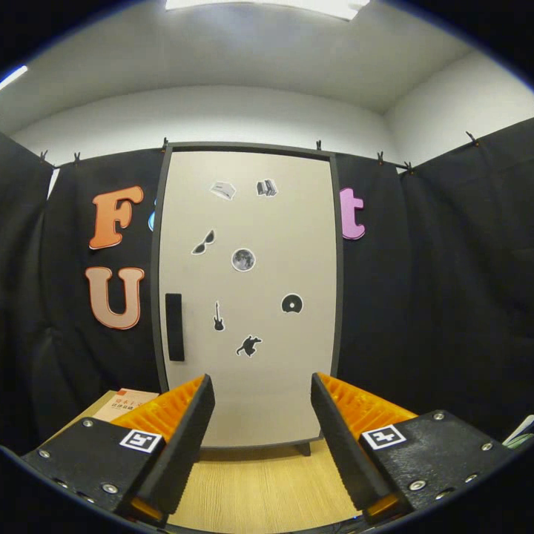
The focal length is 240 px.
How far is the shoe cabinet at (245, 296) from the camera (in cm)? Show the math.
Actual span ≈ 38.7 cm
Endpoints: (155, 295), (341, 299)
Span in the image = √((341 - 155)² + (299 - 295)²) = 186 px
Depth = focal length · actual span / span in the image = 240 · 38.7 / 186 = 49.9 cm
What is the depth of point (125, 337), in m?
0.971
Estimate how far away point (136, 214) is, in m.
0.970
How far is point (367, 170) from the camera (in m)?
1.226
